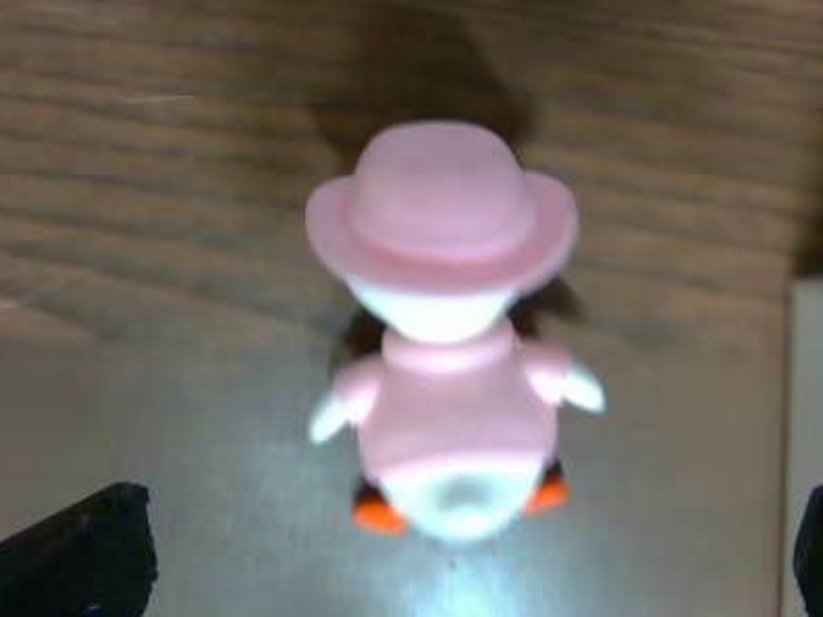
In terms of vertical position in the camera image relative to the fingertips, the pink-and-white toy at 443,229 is further up.
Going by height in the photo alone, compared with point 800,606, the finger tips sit higher.
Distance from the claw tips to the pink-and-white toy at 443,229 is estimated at 7.2 centimeters.
